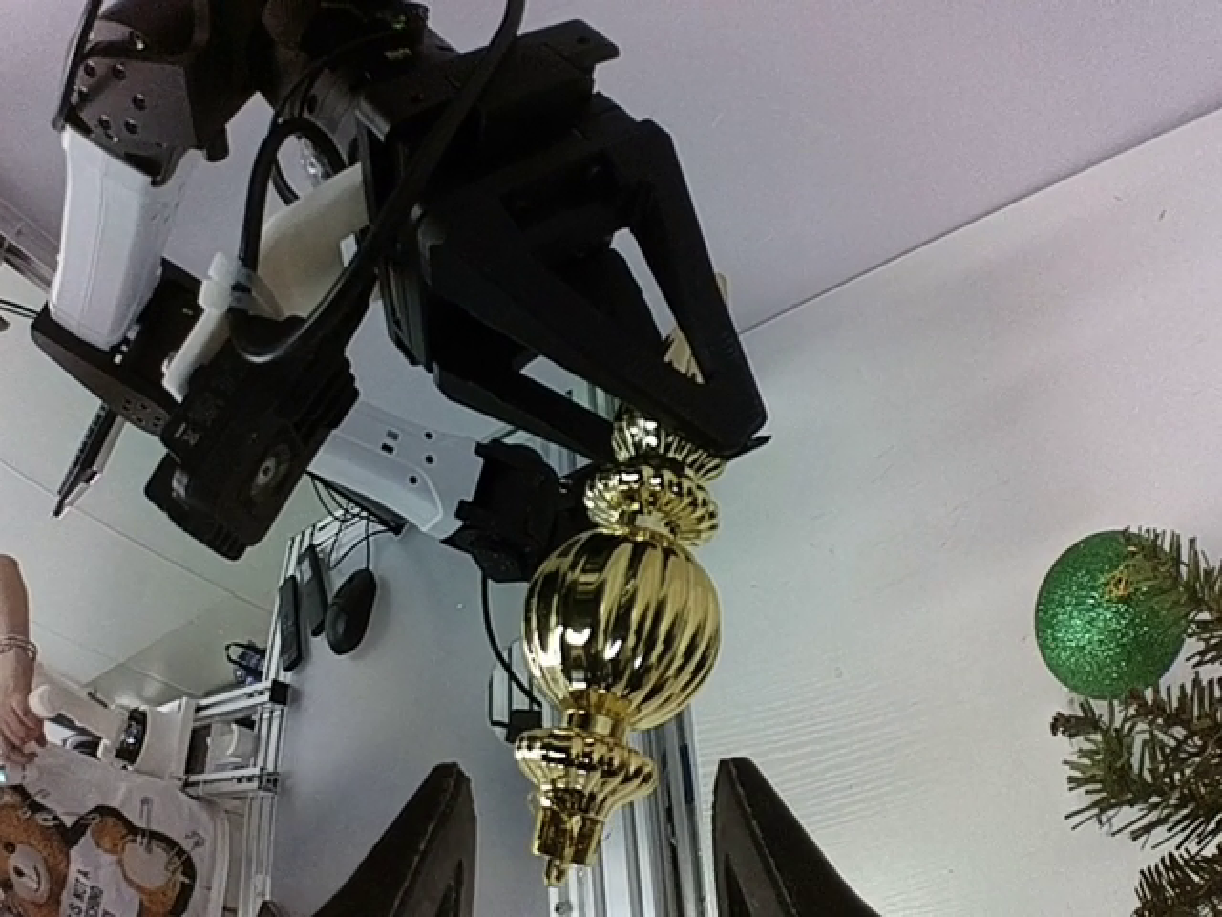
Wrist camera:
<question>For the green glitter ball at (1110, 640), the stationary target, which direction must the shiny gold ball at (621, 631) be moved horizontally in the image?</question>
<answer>Right.</answer>
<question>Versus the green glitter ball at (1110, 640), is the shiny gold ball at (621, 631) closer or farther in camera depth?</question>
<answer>Closer.</answer>
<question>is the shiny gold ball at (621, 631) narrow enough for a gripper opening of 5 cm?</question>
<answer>Yes.</answer>
